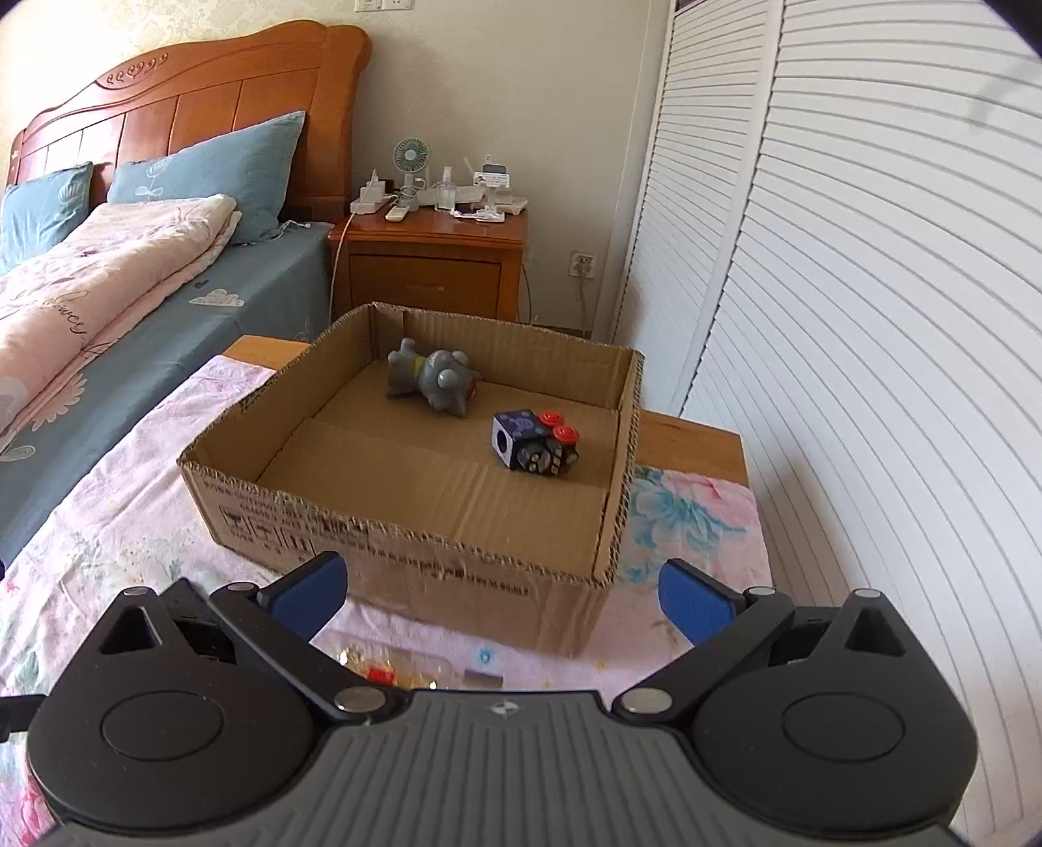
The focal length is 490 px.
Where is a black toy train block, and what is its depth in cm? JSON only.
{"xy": [537, 445], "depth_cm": 33.2}
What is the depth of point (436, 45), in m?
1.014
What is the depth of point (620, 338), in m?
1.439
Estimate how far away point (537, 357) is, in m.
0.416
